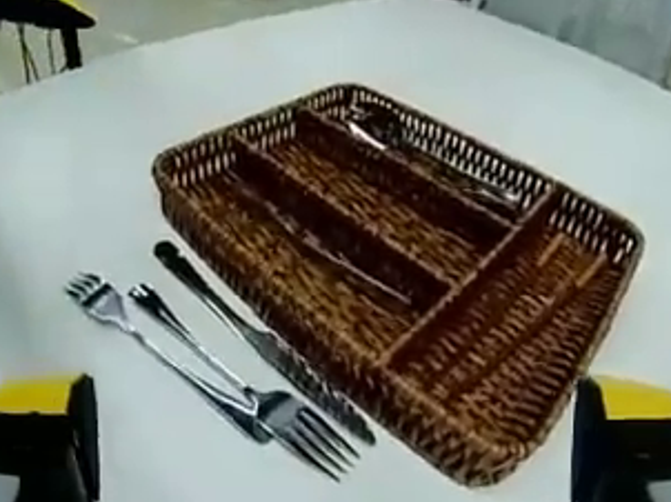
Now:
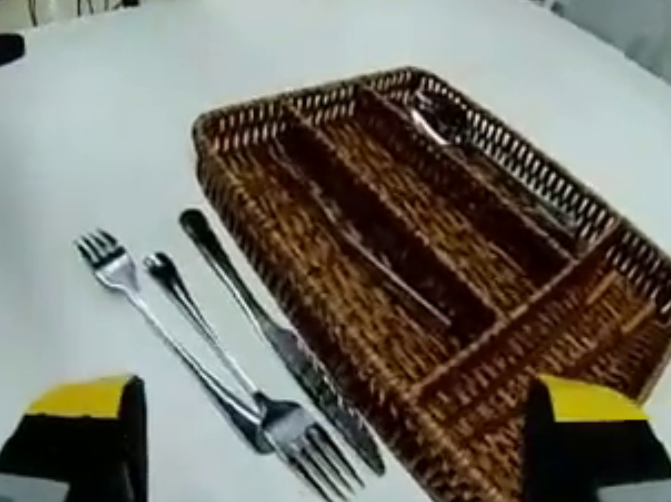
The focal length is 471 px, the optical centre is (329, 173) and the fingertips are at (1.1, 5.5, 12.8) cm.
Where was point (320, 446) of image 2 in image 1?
[313, 427]
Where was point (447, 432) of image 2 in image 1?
[426, 395]
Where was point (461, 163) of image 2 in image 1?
[400, 161]
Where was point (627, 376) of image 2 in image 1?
[589, 323]
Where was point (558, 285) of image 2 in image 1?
[504, 251]
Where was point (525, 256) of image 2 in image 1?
[471, 232]
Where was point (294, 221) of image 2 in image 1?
[256, 237]
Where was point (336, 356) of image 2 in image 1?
[311, 344]
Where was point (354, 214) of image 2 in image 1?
[309, 222]
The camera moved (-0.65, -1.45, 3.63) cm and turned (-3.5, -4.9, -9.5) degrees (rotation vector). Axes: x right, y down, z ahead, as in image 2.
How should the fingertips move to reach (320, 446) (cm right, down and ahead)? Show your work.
Same point in image 1: (313, 427)
Lens distortion: too large to triangulate
Estimated depth ≈ 22.5 cm
Right of the camera ≈ -0.5 cm
Down from the camera ≈ 14.9 cm
From the fingertips = (right, down, depth) − fingertips = (-0.5, 14.9, 22.5) − (1.1, 5.5, 12.8) = (-1.6, 9.4, 9.7) cm
Is that point where the fingertips would close? no
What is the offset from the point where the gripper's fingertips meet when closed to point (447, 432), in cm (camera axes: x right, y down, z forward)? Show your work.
Same point in image 1: (426, 395)
Lens distortion: too large to triangulate
Estimated depth ≈ 23.4 cm
Right of the camera ≈ 6.8 cm
Down from the camera ≈ 14.9 cm
From the fingertips = (right, down, depth) − fingertips = (6.8, 14.9, 23.4) − (1.1, 5.5, 12.8) = (5.7, 9.4, 10.6) cm
Is that point where the fingertips would close? no
